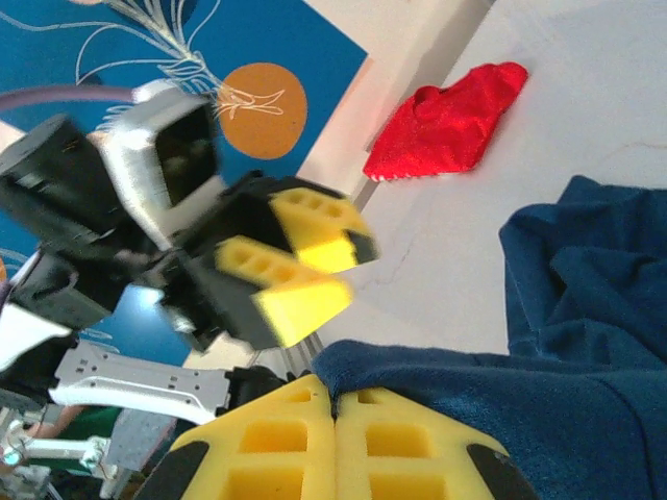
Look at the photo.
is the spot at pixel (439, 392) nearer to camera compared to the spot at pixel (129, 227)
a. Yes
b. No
a
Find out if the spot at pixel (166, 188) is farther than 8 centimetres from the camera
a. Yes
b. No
a
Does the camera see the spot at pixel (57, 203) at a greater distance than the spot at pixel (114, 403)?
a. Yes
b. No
b
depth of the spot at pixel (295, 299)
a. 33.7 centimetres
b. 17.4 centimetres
b
